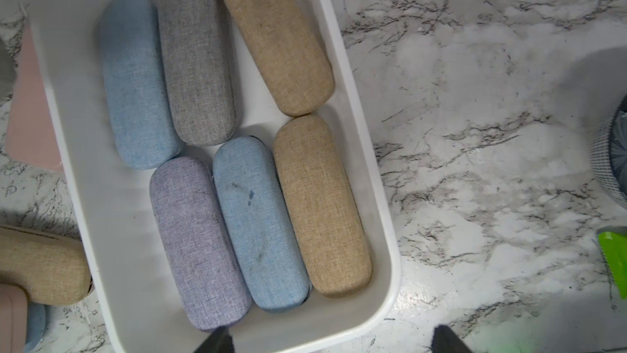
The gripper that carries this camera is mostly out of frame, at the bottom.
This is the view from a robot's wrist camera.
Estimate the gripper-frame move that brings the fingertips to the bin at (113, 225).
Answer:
20.4 centimeters left; 5.6 centimeters down; 15.3 centimeters forward.
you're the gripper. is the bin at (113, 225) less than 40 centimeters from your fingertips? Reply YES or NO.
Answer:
YES.
